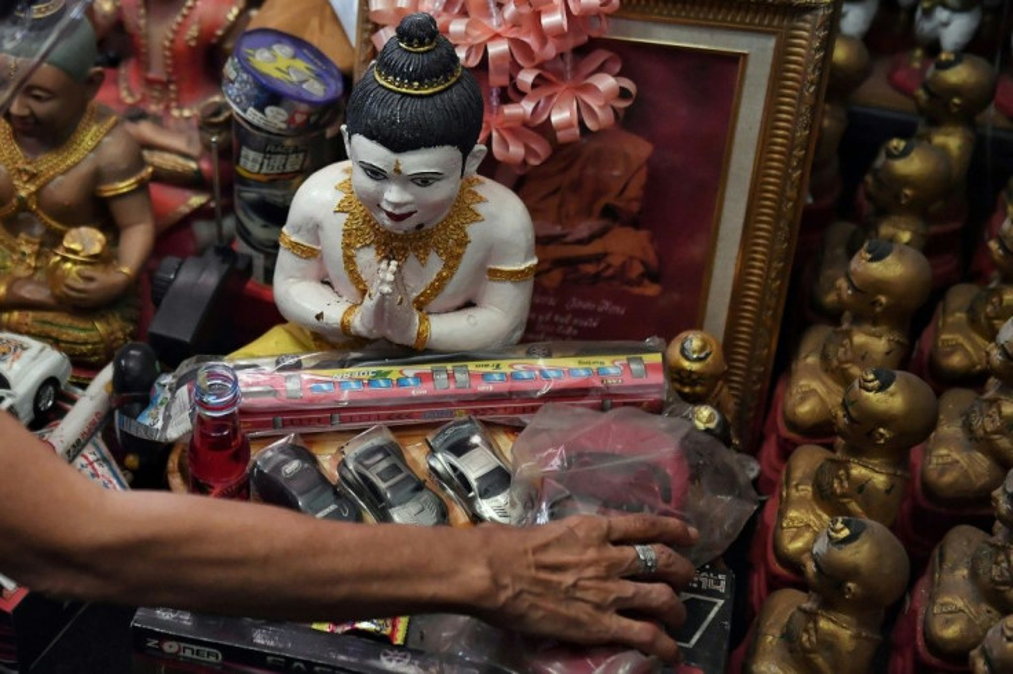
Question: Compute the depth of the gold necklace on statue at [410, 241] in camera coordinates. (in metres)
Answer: 1.730 metres

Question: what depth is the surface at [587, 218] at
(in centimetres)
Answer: 192.5 centimetres

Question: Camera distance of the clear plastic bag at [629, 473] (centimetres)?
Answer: 163.4 centimetres

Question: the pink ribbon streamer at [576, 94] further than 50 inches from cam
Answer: yes

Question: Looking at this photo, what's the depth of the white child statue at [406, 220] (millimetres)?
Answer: 1674 millimetres

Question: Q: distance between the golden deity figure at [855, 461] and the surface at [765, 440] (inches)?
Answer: 10.5 inches

